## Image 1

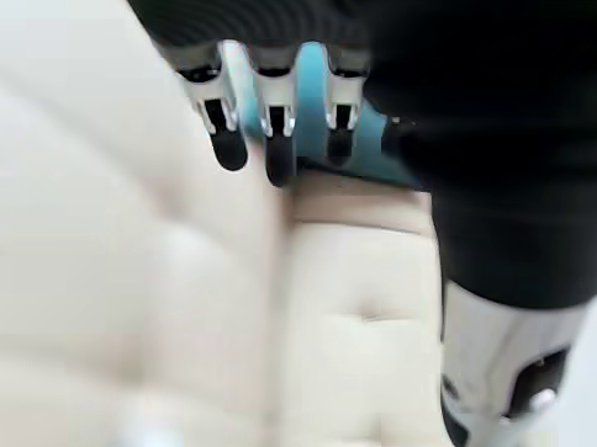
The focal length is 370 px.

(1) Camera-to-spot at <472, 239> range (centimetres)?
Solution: 6.6
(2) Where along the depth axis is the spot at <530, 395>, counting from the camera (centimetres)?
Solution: 7.7
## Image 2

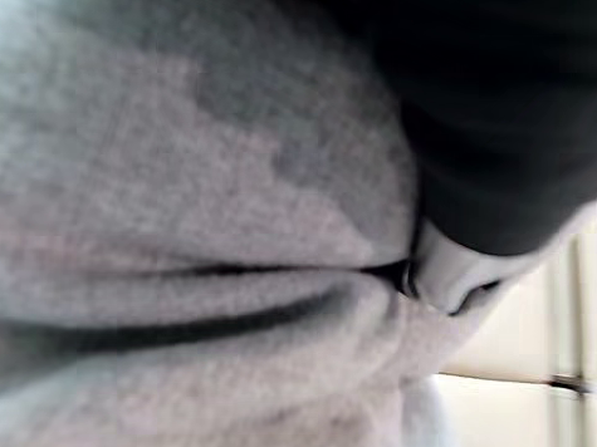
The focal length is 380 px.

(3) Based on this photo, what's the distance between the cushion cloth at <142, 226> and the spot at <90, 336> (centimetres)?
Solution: 2.2
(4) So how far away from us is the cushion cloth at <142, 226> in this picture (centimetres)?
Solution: 6.7
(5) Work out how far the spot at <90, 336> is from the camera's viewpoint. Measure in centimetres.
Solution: 6.9
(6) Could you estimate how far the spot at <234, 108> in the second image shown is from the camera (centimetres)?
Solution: 6.7
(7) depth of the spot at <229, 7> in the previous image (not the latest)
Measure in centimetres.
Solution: 6.8
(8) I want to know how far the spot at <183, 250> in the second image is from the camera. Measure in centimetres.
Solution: 7.0
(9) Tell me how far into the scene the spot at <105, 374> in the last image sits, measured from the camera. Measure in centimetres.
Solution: 6.6
